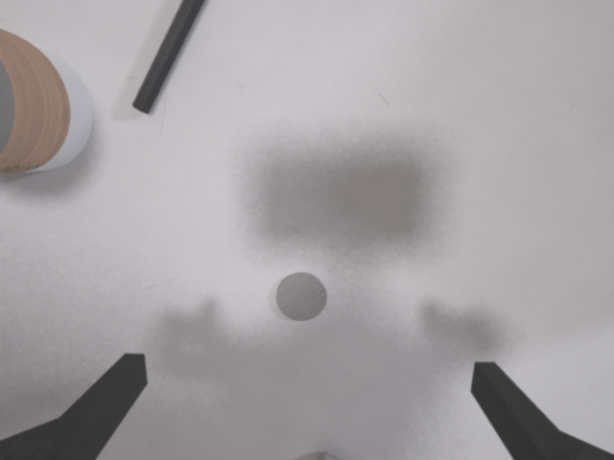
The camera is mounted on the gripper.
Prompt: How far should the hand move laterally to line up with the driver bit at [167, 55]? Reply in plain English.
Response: Taken left-right from the claw, the driver bit at [167, 55] is located 55 millimetres left.

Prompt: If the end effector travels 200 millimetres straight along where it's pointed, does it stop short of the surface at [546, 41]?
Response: No.

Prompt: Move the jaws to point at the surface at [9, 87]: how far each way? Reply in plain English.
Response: To face the surface at [9, 87] head-on, the hand should translate 87 millimetres left and 76 millimetres up.

